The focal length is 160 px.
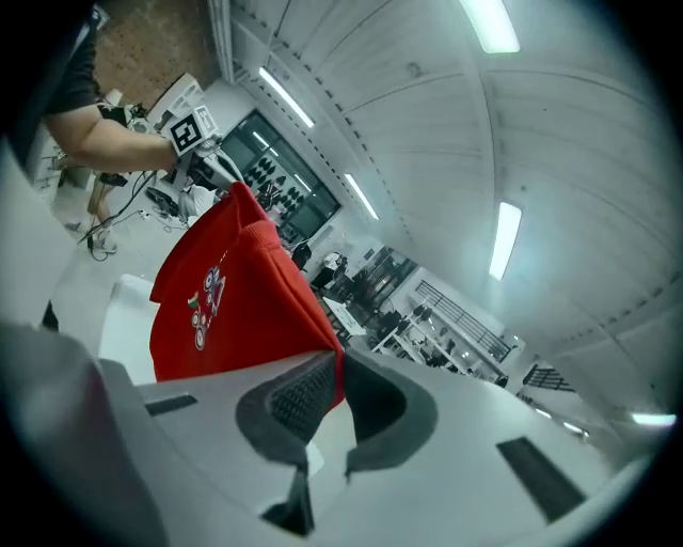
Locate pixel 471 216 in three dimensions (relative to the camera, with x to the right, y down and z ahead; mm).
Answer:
(1652, -677, 1643)

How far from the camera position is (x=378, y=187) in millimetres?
2704

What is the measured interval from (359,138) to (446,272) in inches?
129.92

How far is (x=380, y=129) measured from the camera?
5.301ft

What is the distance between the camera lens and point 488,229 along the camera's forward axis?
1532mm

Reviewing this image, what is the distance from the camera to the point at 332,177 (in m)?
4.061

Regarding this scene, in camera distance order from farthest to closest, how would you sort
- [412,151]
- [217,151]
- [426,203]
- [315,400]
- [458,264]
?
[458,264] > [426,203] > [412,151] > [217,151] > [315,400]

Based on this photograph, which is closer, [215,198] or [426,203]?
[426,203]

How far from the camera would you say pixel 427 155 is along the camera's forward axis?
57.59 inches

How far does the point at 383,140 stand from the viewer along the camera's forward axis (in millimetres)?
1754

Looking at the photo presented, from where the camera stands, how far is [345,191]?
171.02 inches

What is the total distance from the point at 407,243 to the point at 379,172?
2049 millimetres

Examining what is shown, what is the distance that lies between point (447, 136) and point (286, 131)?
3.747 meters

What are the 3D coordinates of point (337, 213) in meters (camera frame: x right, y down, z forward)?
(-0.064, -1.728, 4.727)

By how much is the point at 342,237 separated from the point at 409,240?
1.899 meters

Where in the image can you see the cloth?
(235, 299)

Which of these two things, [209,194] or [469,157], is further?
[209,194]

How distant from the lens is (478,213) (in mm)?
1499
